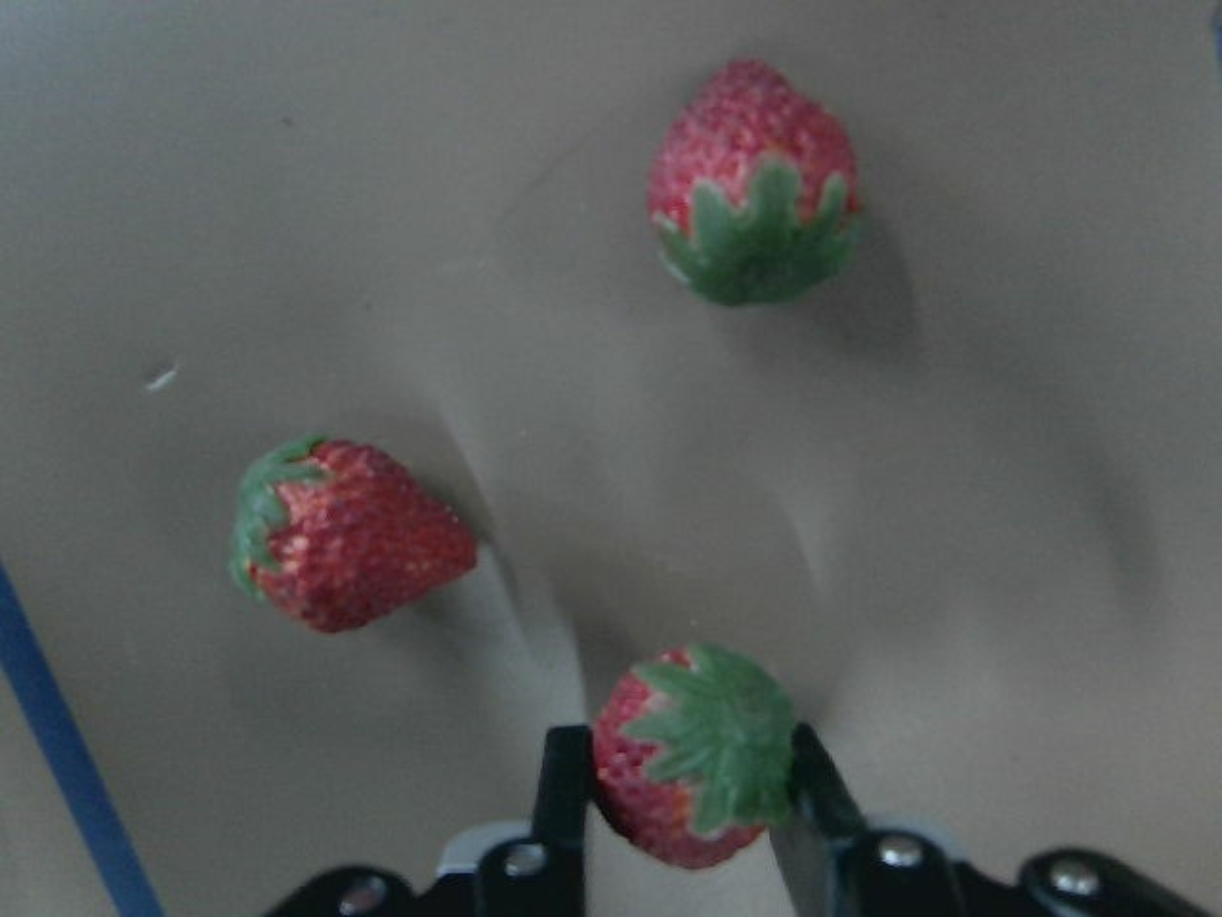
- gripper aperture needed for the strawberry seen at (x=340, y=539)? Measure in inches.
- 1.3 inches.
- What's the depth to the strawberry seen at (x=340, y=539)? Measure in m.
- 0.137 meters.
